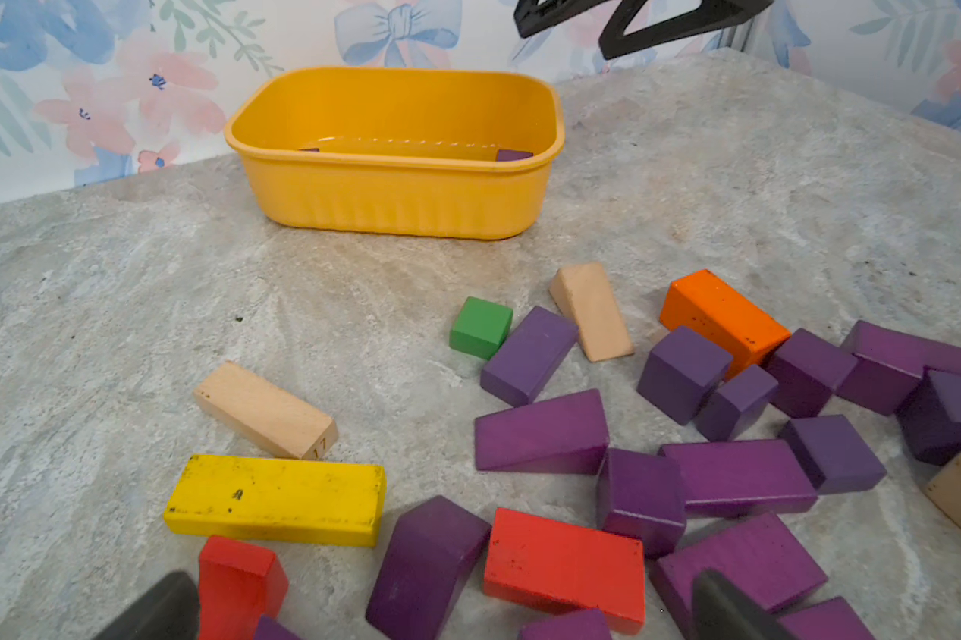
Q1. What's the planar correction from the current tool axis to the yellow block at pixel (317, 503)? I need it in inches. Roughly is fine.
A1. Left: 2 in, down: 3 in

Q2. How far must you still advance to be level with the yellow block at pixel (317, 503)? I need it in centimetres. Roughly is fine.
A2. Roughly 10 cm

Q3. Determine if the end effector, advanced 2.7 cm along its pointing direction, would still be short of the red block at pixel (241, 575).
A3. Yes

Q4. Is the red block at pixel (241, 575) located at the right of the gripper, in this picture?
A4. No

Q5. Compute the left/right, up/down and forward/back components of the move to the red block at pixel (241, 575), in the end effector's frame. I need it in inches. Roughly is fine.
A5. Left: 3 in, down: 3 in, forward: 2 in

